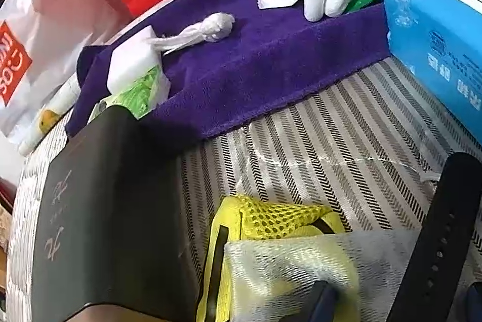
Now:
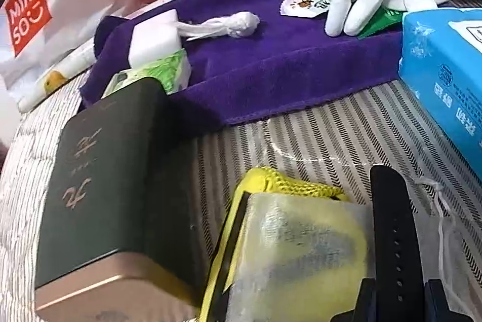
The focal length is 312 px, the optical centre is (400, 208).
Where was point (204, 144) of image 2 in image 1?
[187, 160]
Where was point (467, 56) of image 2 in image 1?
[458, 16]
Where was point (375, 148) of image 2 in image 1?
[369, 140]
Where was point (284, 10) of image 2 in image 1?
[262, 4]
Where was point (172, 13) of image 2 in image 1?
[148, 30]
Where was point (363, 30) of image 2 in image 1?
[347, 9]
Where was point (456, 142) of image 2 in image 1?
[464, 120]
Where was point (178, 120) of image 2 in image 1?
[153, 143]
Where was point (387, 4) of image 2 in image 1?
out of view
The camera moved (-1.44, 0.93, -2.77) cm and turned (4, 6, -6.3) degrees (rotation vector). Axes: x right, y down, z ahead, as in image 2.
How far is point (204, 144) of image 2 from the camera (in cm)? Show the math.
Match in image 1: (187, 160)
Lens distortion: too large to triangulate
Depth ≈ 17.4 cm
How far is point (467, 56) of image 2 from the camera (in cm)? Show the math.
Match in image 1: (458, 16)
Lens distortion: too large to triangulate
Depth ≈ 15.2 cm
